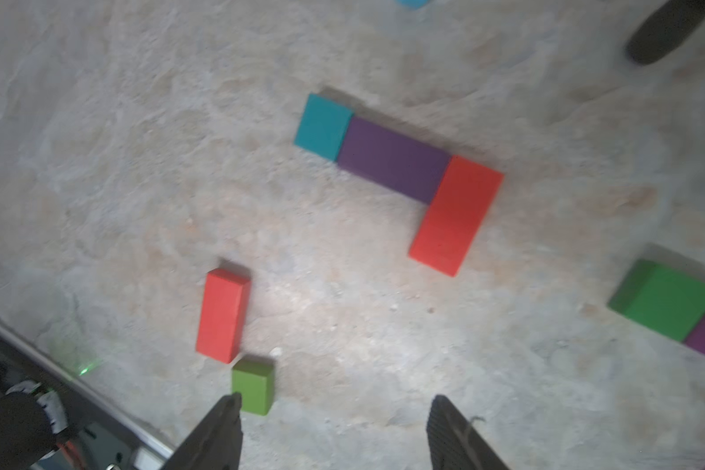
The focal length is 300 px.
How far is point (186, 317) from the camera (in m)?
0.246
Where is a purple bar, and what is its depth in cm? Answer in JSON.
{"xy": [394, 158], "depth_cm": 17.5}
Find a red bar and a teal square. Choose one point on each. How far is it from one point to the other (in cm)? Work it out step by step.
Red bar: pixel (456, 216), depth ≈ 17.0 cm
Teal square: pixel (323, 127), depth ≈ 18.1 cm
Offset in the image plane ≈ 9.1 cm
Depth offset = 18.1 - 17.0 = 1.1 cm
Total distance = sqrt(offset in the image plane^2 + depth offset^2) = sqrt(9.1^2 + 1.1^2) = 9.2 cm
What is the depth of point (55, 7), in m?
0.231
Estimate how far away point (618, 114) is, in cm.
16.1
